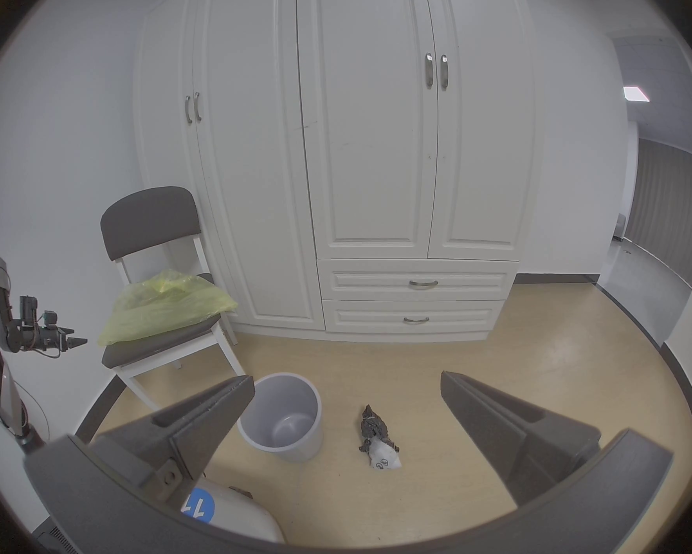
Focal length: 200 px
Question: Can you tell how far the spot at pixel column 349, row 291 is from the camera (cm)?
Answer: 79.3 cm

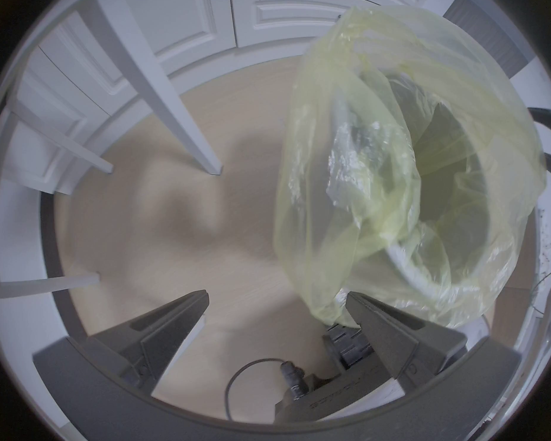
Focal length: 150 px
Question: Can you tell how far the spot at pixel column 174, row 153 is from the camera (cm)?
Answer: 32.1 cm

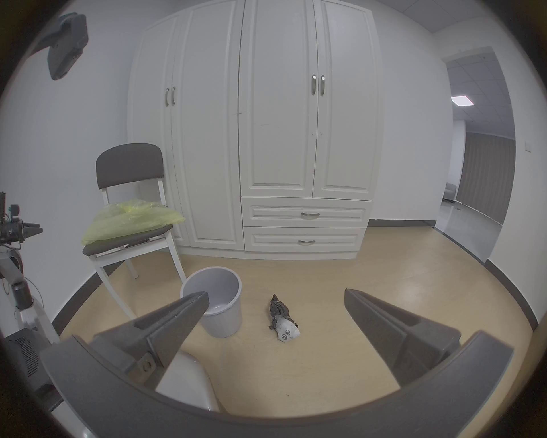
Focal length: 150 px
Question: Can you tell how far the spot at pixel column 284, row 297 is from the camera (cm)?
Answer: 72.3 cm

